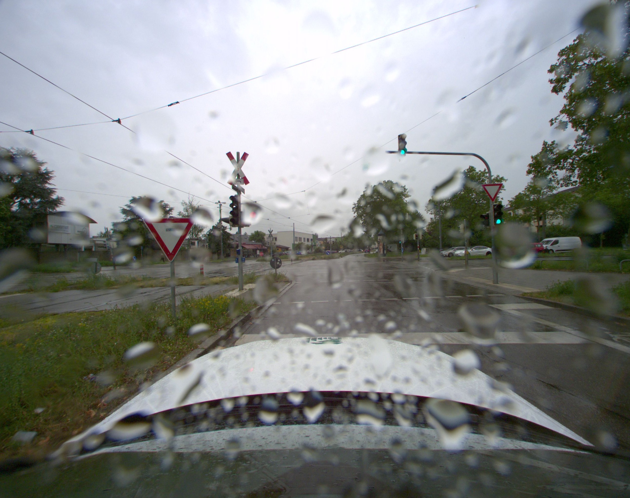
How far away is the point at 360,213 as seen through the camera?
50.3 meters

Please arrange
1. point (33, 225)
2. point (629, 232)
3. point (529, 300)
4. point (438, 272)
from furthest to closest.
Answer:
point (629, 232), point (33, 225), point (438, 272), point (529, 300)

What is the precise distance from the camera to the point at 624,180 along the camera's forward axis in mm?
40041

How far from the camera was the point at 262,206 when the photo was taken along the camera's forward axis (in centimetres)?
934

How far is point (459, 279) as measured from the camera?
10.7m

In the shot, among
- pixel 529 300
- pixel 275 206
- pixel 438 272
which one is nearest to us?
pixel 529 300

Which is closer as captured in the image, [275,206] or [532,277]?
[275,206]

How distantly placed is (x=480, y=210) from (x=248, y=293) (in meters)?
40.0

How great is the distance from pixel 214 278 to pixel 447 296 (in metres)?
11.0

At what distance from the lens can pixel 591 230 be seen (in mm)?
50288

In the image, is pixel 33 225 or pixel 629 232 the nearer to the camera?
pixel 33 225

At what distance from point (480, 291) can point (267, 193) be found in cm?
840

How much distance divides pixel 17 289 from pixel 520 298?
2019cm

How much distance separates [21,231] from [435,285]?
5275 cm

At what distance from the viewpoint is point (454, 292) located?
25.9 ft

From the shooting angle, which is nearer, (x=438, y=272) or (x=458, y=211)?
(x=438, y=272)

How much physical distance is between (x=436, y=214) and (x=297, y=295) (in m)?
39.8

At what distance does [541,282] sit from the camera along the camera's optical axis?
880 cm

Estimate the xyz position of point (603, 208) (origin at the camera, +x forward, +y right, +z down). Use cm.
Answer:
(3851, 4649, -624)

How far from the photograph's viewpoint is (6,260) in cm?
3580

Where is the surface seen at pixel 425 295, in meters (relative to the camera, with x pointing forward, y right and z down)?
(7.44, 3.37, 1.50)

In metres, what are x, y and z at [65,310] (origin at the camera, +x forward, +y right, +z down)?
(6.47, -6.96, 1.70)

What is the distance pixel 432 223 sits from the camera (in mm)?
44073
